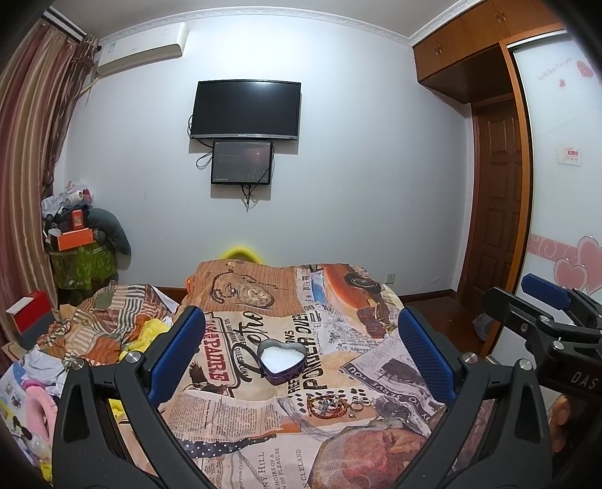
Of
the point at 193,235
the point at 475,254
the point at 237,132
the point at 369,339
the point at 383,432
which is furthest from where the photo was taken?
the point at 475,254

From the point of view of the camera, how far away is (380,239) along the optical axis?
1.775m

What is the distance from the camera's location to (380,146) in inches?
63.35

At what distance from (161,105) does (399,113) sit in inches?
73.29

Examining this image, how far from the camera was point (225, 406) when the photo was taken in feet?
0.958

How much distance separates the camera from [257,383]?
37.3 cm

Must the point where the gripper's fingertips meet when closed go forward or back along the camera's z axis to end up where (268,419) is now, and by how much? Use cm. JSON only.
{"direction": "forward", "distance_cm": 13.7}

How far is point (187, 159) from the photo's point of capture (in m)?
1.386

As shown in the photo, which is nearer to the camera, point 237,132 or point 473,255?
point 237,132

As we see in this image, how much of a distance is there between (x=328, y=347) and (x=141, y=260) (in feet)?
5.311

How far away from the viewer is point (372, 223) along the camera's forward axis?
1732 mm

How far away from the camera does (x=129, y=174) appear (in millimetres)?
1305

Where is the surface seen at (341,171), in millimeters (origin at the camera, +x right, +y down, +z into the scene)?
(284, -512, 1598)

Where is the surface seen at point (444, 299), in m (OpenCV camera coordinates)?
(1.480, 0.587, 2.008)

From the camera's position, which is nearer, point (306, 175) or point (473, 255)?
point (306, 175)

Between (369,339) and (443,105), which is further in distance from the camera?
(443,105)

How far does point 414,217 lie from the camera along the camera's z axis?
1791mm

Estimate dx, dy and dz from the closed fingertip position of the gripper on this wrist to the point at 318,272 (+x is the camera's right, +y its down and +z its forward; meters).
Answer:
(0.073, 0.096, 0.861)

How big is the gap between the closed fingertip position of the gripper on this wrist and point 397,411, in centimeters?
29.7

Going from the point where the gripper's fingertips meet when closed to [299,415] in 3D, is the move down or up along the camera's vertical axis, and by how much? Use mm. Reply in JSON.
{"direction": "down", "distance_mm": 223}

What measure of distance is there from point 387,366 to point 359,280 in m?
0.528

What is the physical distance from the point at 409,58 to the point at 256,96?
1509mm

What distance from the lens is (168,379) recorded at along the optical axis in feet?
0.225

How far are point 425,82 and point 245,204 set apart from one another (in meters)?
1.899

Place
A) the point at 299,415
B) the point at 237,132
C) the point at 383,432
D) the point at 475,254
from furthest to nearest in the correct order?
the point at 475,254 > the point at 237,132 > the point at 299,415 > the point at 383,432

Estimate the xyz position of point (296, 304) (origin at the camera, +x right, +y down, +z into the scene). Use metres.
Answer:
(-0.018, 0.209, 0.766)

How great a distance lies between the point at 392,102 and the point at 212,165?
1.494 metres
